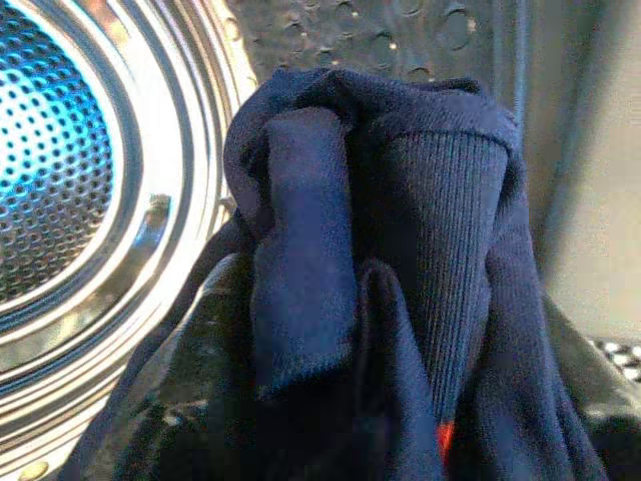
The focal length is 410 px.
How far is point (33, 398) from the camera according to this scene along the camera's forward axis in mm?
386

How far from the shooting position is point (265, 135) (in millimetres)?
80

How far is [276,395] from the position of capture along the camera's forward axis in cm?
6.2

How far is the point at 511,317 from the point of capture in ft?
0.207

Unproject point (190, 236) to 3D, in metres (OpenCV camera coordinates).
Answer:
(-0.160, -0.003, 0.491)

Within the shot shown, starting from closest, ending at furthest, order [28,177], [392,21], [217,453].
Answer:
[217,453] < [392,21] < [28,177]

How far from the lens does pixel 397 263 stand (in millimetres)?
65

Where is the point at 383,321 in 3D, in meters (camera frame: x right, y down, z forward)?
(0.009, 0.012, 0.060)

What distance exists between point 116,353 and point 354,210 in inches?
17.54

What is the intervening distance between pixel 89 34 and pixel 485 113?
0.481 metres

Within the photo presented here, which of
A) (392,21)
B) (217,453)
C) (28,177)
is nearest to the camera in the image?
(217,453)

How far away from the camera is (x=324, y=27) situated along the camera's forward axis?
0.315m

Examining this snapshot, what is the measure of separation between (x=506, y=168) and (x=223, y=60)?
1.430 ft

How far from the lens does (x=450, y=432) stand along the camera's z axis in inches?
2.36

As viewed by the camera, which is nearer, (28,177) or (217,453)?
(217,453)

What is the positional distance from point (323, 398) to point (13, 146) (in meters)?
0.490

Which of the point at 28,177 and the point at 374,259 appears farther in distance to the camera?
the point at 28,177

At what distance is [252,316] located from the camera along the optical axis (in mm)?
68

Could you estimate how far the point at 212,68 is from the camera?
446 mm

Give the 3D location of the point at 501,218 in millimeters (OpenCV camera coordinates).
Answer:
(30, -4, 69)

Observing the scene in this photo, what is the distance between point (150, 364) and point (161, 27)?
0.457m
